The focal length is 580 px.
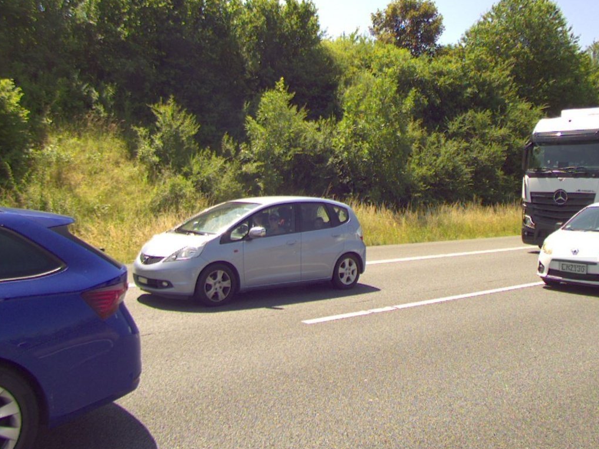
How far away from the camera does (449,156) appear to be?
90.5 feet

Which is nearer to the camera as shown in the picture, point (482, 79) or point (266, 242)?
point (266, 242)

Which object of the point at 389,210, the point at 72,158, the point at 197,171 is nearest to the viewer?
the point at 72,158

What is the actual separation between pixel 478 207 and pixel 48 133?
742 inches

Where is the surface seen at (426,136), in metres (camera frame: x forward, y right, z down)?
(28.41, 6.22, -4.16)

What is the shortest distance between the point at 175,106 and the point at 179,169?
5.56m

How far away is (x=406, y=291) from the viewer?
30.7 feet

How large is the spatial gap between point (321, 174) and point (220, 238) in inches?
626

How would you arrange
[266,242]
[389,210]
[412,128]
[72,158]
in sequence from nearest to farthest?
[266,242], [72,158], [389,210], [412,128]

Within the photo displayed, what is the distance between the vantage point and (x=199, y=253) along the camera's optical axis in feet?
26.2

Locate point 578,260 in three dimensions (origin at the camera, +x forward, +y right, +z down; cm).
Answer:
(951, 451, 56)

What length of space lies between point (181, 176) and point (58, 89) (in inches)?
281

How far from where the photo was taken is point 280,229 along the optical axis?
9145 mm

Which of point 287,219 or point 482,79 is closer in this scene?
point 287,219

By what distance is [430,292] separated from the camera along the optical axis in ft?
30.2

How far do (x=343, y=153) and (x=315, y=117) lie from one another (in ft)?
18.0

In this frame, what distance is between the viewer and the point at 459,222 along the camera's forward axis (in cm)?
2190

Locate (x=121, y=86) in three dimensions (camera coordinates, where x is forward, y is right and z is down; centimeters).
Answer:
(2474, -762, -566)

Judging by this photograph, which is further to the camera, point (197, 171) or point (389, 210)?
point (389, 210)

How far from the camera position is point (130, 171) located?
19.7 m

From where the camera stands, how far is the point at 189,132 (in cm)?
2092

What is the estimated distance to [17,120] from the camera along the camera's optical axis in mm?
17530

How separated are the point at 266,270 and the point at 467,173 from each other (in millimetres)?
21261
